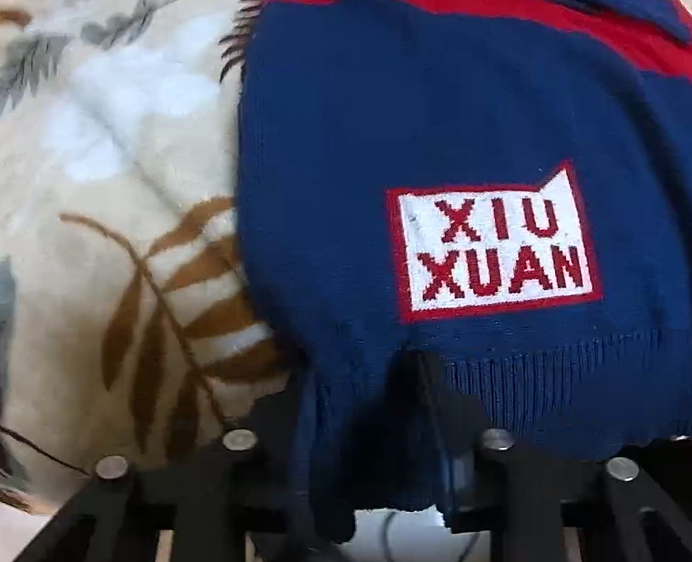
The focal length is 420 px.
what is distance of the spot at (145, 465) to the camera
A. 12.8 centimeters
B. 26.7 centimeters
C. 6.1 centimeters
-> A
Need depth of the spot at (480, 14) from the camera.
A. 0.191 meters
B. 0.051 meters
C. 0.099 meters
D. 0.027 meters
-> A
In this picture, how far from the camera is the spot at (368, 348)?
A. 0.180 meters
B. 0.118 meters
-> B
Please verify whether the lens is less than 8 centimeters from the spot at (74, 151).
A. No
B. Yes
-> A
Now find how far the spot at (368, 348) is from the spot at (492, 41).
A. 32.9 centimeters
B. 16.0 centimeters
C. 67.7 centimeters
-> B
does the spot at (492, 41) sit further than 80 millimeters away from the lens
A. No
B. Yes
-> B
